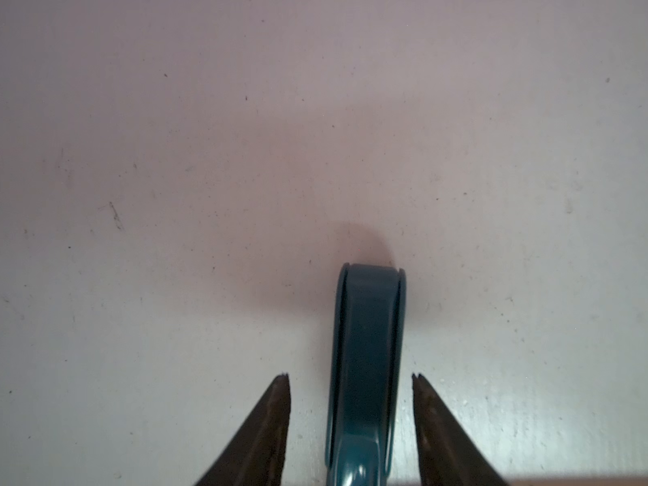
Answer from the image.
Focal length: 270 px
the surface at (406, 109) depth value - 0.125 m.
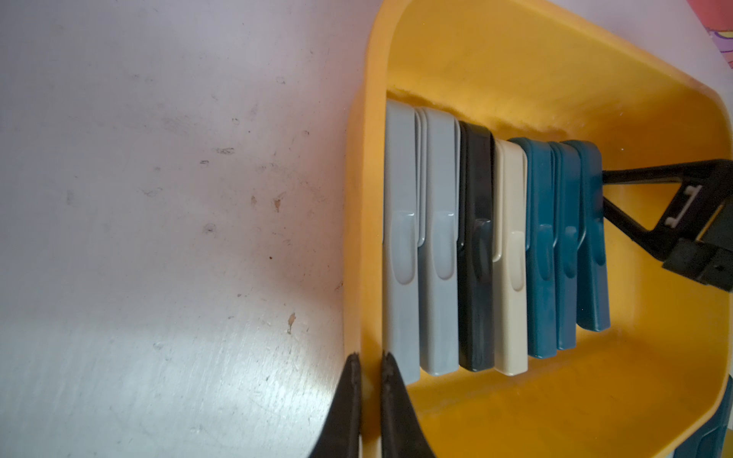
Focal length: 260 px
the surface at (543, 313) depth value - 0.165 m.
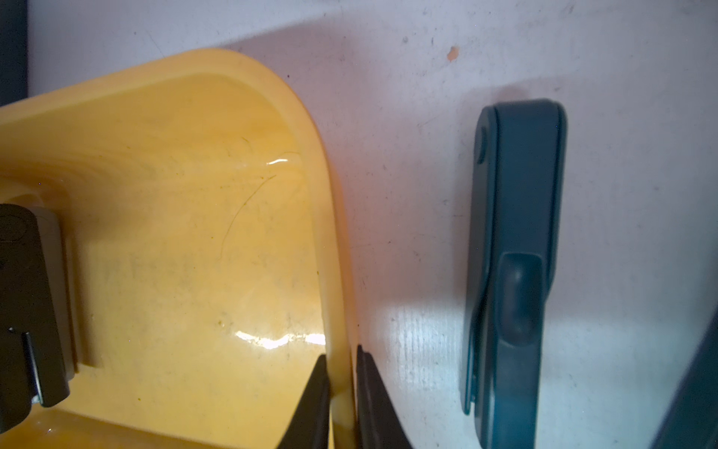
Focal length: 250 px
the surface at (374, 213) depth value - 0.147 m.
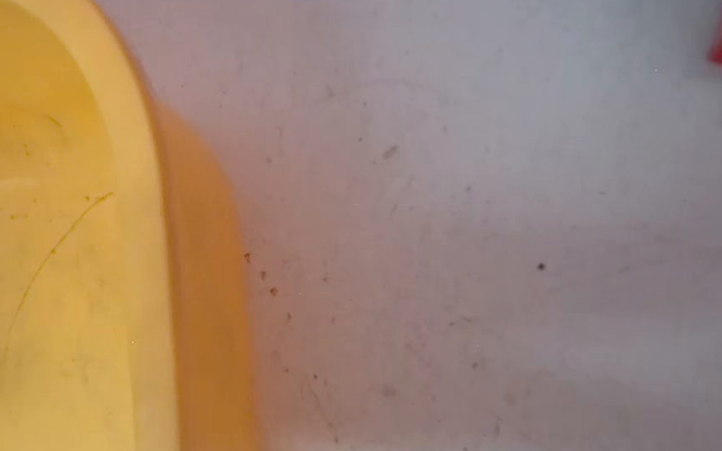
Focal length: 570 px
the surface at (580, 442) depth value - 0.133 m.
